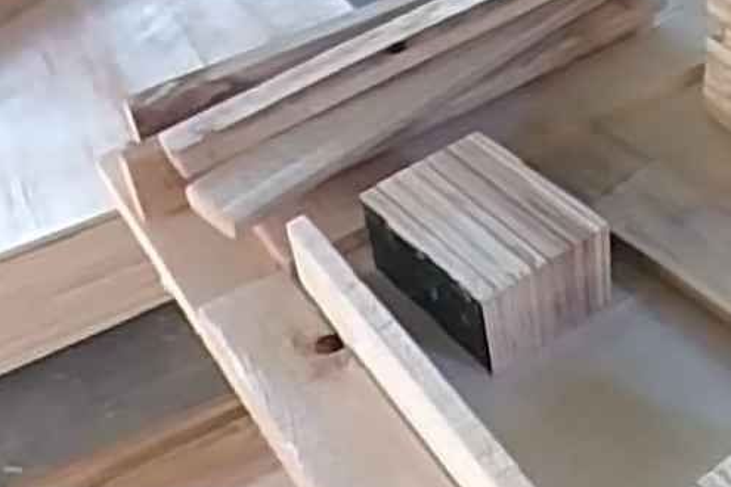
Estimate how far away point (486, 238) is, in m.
0.630
